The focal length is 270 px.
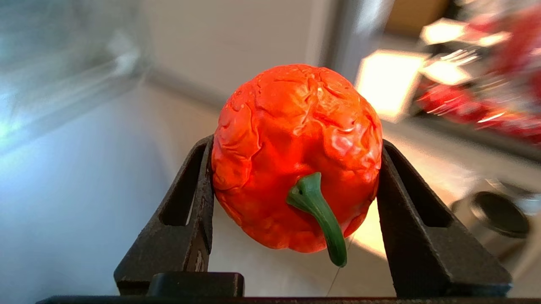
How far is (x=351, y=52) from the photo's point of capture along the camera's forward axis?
35.2 centimetres

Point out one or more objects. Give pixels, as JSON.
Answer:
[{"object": "red pepper", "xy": [292, 139]}, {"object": "green stem", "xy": [317, 210]}]
